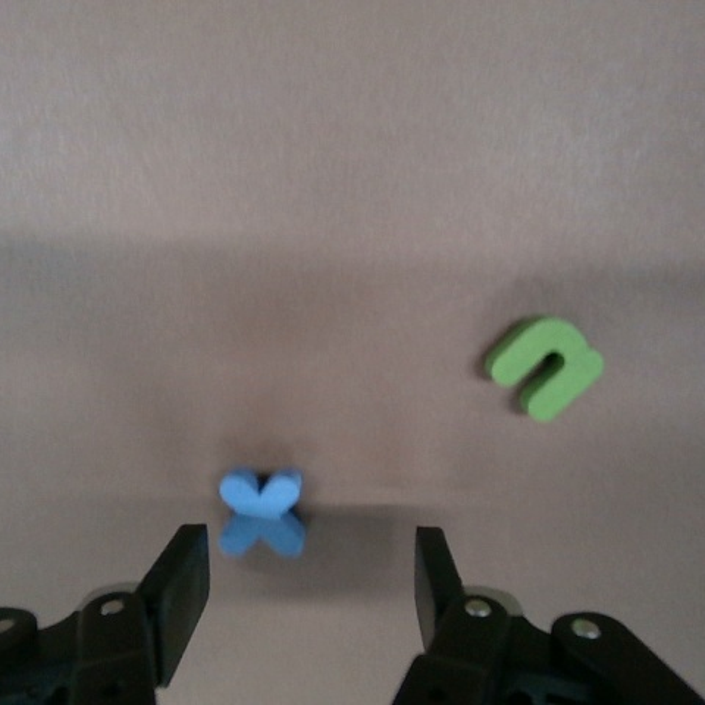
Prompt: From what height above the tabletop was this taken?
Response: about 15.3 cm

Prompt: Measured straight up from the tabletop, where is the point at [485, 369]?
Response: about 0.0 cm

